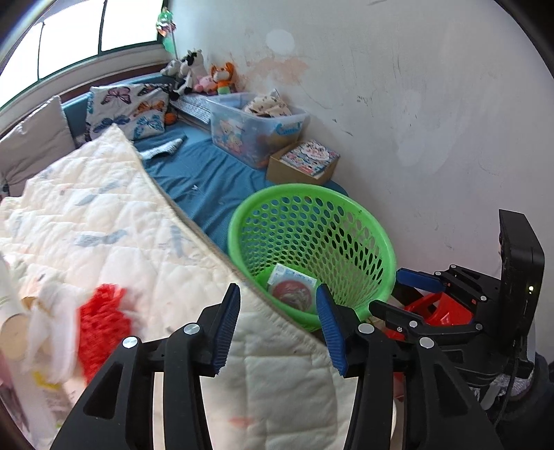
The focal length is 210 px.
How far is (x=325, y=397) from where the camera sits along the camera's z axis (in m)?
0.14

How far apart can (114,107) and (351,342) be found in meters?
1.54

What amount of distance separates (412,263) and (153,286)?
1033 millimetres

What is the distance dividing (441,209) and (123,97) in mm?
1809

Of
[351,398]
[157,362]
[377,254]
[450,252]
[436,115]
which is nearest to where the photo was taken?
[157,362]

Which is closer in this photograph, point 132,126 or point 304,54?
point 304,54

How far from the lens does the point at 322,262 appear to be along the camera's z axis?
1.641 ft

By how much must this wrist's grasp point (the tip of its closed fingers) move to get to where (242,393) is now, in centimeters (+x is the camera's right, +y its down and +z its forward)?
(-2.7, 9.5, 0.9)

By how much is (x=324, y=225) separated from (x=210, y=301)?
317 millimetres

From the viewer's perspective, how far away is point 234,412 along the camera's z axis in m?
0.13

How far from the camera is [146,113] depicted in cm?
99.8

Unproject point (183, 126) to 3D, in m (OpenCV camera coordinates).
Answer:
(-0.586, -0.690, 1.134)

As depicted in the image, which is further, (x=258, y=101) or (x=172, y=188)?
(x=258, y=101)

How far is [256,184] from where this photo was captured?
81.8 centimetres

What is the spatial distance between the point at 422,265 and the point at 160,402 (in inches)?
41.83

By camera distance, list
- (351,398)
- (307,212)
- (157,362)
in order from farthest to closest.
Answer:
(307,212) > (351,398) > (157,362)

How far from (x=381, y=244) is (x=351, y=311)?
29.8cm

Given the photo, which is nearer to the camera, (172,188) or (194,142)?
(172,188)

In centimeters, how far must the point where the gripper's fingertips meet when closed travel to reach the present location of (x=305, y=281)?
37.1

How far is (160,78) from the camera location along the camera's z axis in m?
1.05

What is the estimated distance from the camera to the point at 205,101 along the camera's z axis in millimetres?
1008

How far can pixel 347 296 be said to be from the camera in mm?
413

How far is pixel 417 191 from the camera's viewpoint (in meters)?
0.71

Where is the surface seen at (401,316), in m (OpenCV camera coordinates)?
(0.105, 0.068, 0.148)

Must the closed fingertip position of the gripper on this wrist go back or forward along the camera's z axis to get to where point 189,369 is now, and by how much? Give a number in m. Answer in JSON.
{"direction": "back", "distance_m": 0.076}

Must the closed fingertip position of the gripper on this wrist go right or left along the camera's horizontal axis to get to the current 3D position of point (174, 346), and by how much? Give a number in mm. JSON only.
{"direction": "left", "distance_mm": 37}

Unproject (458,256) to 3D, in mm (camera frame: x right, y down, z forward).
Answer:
(797, 90, 676)
